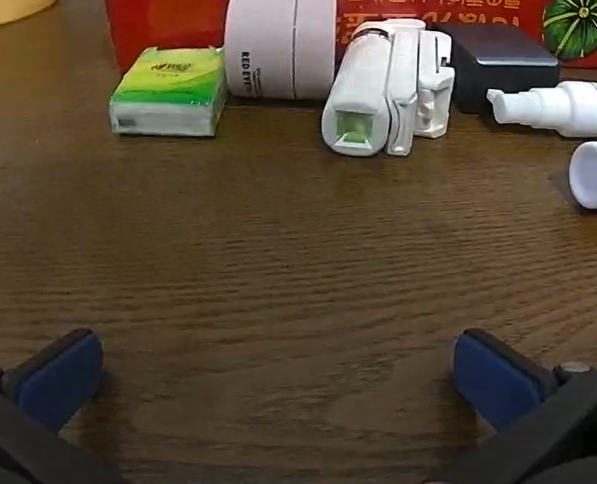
| the surface at (218,145) distance to camera | 24.1 cm. |
| the surface at (346,332) ↔ the surface at (218,145) distance | 11.4 cm. |
| distance from camera to the surface at (485,204) | 21.3 cm. |
